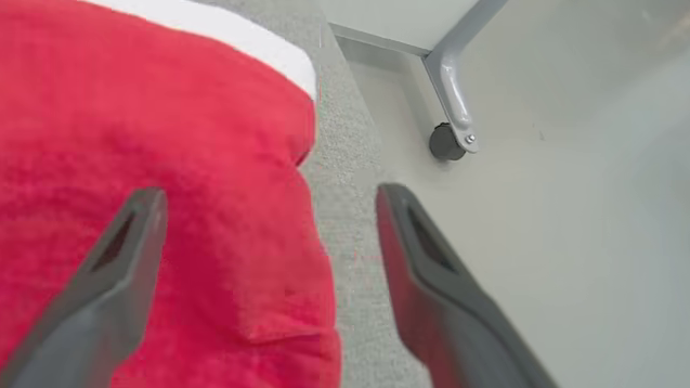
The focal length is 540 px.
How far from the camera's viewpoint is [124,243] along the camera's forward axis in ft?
0.295

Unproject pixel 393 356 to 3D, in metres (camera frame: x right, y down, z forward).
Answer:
(0.017, 0.061, 0.212)

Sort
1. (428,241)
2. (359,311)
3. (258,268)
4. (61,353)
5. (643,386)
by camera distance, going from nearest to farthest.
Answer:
(61,353) → (428,241) → (258,268) → (359,311) → (643,386)

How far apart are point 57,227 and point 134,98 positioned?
0.117ft

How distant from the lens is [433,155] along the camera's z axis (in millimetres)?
914

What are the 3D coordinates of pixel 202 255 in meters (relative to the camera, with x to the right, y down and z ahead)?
(-0.034, 0.015, 0.125)

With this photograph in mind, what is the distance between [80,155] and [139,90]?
0.024 meters

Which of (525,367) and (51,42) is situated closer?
(525,367)

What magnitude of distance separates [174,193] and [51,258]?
0.101 feet

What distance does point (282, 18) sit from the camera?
0.299 meters

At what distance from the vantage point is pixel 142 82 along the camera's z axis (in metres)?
0.124

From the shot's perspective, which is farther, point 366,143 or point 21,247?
point 366,143

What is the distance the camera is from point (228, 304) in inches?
5.01

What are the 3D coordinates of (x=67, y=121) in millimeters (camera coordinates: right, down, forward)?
(-60, -15, 108)

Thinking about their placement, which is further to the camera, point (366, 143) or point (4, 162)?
point (366, 143)

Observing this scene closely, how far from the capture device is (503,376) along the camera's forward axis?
72 millimetres

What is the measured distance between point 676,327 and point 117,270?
1.277 meters

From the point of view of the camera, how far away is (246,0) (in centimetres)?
28.1

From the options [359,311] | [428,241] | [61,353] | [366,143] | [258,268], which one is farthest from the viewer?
[366,143]

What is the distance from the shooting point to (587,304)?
1.016 metres

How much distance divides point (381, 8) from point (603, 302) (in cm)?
65.0

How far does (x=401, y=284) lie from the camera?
3.68 inches
